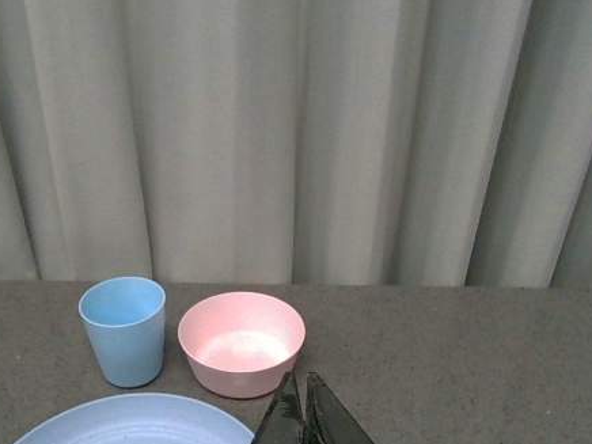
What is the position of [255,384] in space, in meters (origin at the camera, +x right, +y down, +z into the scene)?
(-0.035, 0.143, 0.465)

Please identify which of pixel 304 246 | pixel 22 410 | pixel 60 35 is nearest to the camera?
pixel 22 410

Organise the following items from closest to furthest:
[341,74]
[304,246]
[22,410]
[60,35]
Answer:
[22,410], [60,35], [341,74], [304,246]

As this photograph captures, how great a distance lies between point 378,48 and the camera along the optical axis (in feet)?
1.796

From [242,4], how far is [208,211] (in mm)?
218

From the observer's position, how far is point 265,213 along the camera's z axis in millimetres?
616

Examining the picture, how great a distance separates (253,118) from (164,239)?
0.186 metres

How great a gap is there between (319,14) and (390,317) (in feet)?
1.070

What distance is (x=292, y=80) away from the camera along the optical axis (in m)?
0.569

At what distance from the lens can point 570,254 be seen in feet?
2.283

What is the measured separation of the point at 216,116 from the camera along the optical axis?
1.823ft

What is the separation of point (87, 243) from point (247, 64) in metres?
0.276

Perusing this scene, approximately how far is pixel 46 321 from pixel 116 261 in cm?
10.7

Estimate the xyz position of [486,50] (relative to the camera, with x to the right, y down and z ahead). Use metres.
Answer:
(0.184, -0.165, 0.559)

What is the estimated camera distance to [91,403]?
41.9cm

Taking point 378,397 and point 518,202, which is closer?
point 378,397

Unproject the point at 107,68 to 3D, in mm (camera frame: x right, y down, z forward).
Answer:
(-184, -150, 525)

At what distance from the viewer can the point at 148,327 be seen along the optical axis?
1.487 ft

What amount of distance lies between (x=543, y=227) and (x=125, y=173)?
479 millimetres

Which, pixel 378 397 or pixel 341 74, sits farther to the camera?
pixel 341 74

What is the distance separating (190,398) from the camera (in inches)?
17.05

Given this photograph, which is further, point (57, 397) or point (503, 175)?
point (503, 175)

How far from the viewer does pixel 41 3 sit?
1.588 feet
